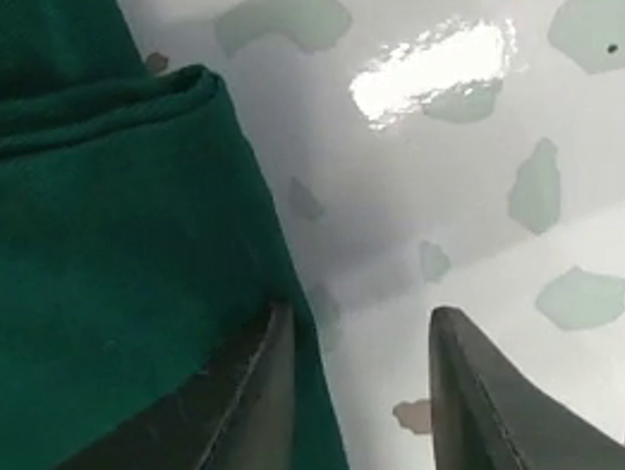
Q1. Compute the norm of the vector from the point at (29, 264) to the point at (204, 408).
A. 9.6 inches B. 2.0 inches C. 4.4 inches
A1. B

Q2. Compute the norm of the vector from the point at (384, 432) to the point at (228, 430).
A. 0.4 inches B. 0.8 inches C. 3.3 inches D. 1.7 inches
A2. C

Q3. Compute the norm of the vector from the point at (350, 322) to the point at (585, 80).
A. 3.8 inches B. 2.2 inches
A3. B

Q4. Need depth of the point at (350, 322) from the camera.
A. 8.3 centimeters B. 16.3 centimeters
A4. B

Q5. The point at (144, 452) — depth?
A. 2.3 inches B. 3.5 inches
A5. B

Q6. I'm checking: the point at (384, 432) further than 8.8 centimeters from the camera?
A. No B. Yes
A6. B

